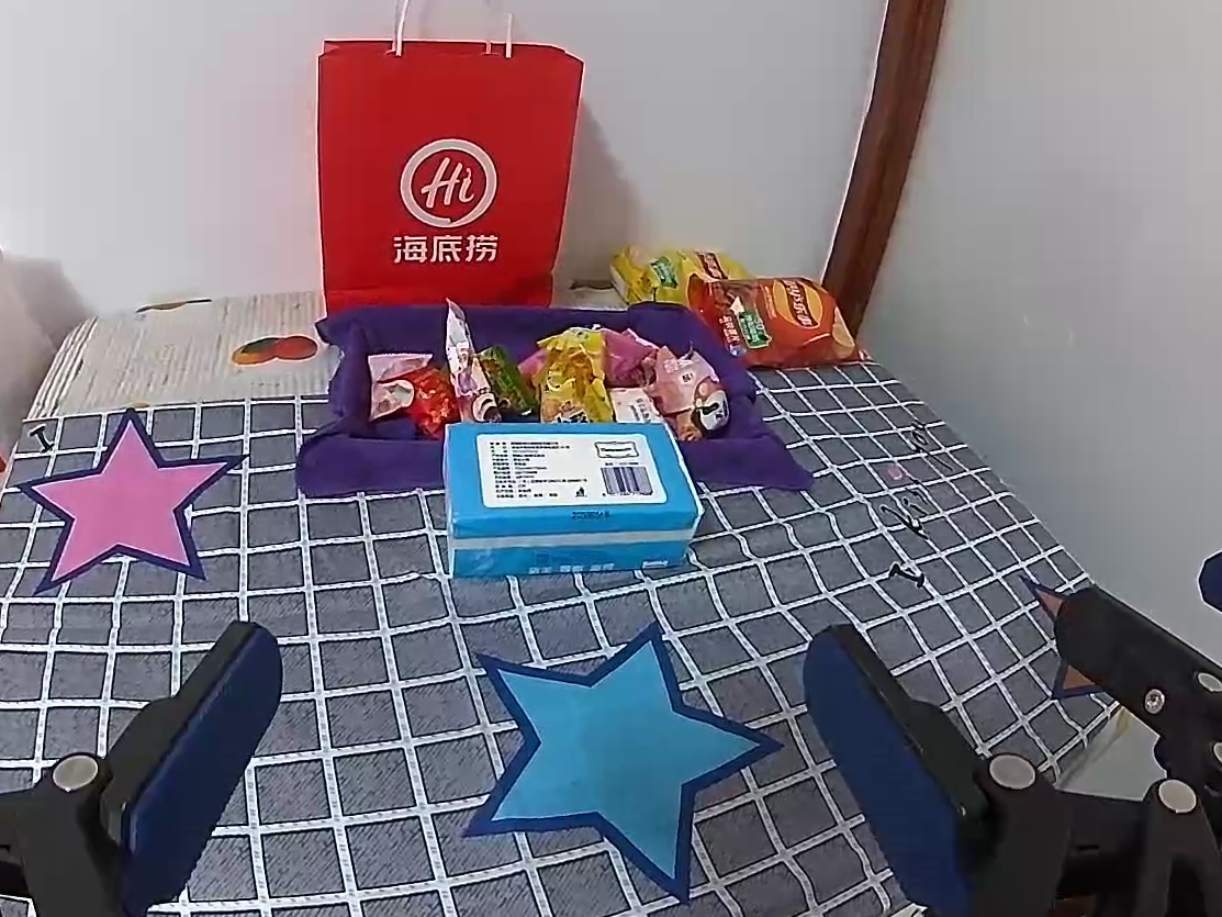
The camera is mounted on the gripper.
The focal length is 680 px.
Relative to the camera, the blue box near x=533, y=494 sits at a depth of 0.405 m.
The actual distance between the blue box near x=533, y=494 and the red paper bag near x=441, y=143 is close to 0.323 m.
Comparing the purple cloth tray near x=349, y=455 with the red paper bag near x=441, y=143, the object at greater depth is the red paper bag.
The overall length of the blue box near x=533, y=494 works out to 0.157 m.
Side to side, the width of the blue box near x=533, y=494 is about 0.098 m.
